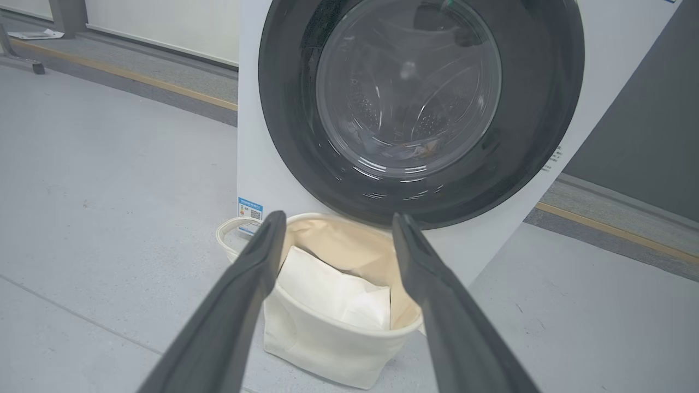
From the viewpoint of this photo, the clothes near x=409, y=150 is 51 centimetres away.
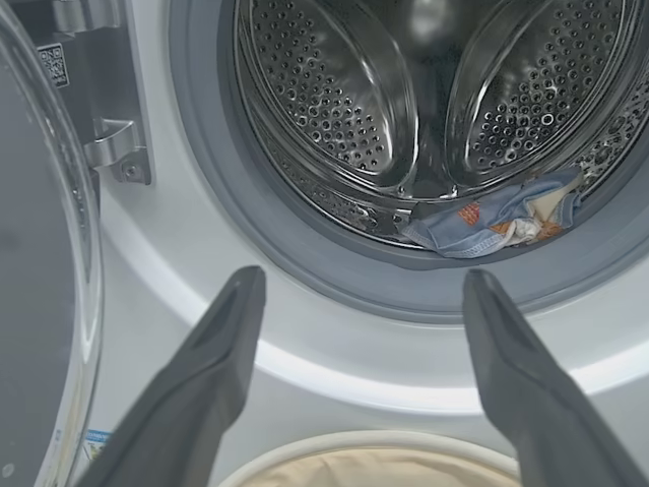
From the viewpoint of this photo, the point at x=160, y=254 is 36 centimetres away.
